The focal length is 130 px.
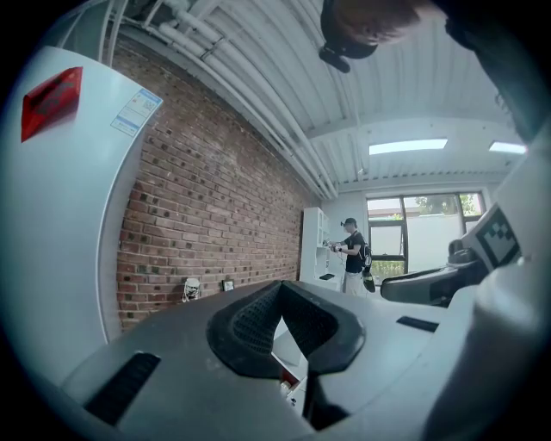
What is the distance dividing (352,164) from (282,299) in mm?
3008

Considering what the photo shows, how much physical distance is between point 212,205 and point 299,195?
1590 millimetres

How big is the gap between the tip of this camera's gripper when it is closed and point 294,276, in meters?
2.06

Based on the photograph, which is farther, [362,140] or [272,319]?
[362,140]

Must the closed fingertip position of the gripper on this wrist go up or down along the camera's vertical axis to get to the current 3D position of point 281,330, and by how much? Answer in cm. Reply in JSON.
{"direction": "down", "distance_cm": 55.9}

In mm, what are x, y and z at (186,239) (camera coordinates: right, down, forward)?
(-613, 144, 756)

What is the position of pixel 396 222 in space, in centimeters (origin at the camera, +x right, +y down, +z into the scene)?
(285.6, 10.2, 249.2)

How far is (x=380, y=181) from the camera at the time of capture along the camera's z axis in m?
2.57

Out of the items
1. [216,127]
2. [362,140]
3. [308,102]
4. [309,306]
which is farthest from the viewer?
[362,140]

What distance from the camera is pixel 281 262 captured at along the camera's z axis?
1689 mm

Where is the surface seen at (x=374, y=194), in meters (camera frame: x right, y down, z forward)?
(2.368, -0.600, 2.752)

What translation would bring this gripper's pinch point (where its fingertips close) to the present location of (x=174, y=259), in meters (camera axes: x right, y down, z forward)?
(-0.669, 0.210, 0.566)

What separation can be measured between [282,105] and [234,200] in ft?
3.44

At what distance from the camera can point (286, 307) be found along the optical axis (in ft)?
0.31

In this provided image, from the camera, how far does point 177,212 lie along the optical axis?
2.355ft

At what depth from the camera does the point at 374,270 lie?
2536mm

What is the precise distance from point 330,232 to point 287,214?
5.443ft

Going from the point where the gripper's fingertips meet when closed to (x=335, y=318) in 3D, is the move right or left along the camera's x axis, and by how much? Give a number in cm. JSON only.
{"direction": "right", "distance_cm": 2.3}

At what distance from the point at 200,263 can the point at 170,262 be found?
0.21 meters

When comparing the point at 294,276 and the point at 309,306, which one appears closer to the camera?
the point at 309,306

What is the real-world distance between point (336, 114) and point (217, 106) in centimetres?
147.1

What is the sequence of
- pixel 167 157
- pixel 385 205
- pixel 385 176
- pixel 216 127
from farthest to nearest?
1. pixel 385 205
2. pixel 385 176
3. pixel 216 127
4. pixel 167 157

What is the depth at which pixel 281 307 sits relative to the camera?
98 millimetres

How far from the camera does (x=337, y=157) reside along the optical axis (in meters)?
2.22

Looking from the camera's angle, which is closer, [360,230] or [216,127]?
[216,127]

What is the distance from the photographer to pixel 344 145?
193.2 centimetres

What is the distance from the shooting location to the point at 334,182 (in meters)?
3.02
